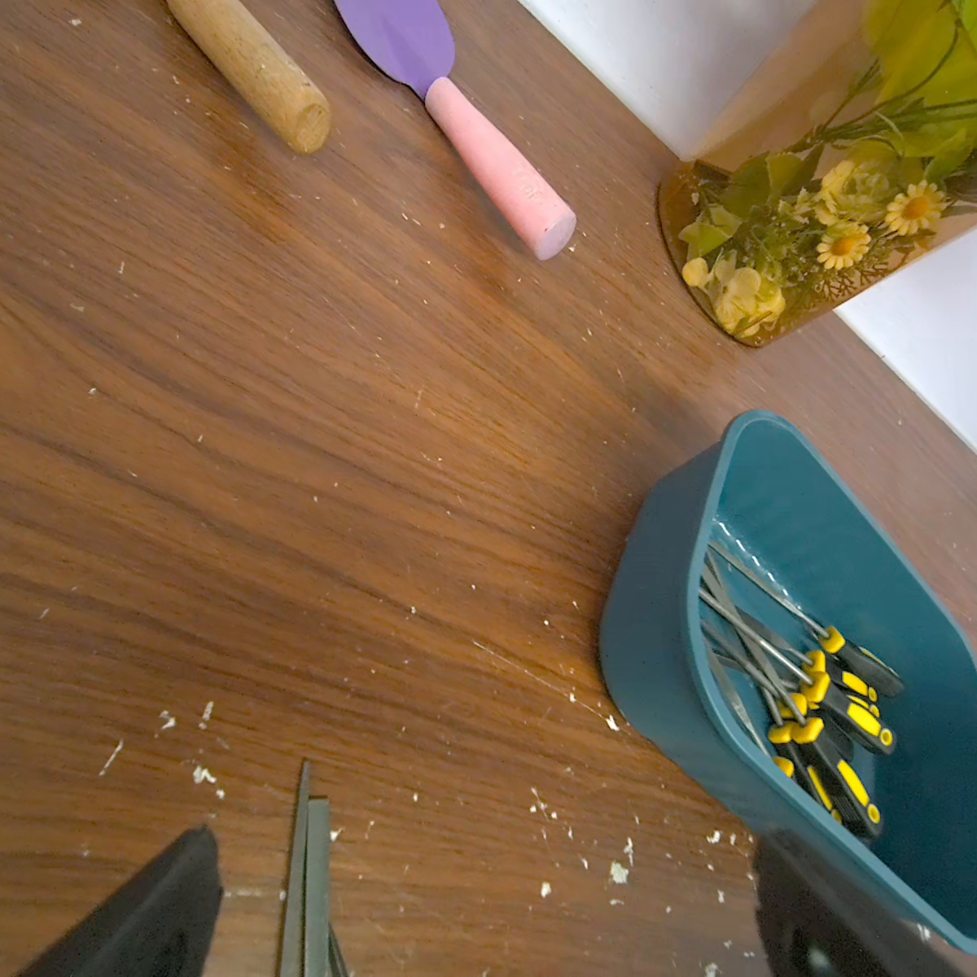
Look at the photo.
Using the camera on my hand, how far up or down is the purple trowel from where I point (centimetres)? Up 17.8 centimetres.
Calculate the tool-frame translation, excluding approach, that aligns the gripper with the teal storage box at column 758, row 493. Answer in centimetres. Right 16.0 centimetres, then down 3.7 centimetres.
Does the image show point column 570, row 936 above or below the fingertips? Below.
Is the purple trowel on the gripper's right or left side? Left.
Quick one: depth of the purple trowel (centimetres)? 29.3 centimetres.
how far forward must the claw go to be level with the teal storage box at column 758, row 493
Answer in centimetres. 22.8 centimetres.
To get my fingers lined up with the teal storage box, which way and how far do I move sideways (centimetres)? Right 16.0 centimetres.
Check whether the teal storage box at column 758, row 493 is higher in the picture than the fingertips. Yes.
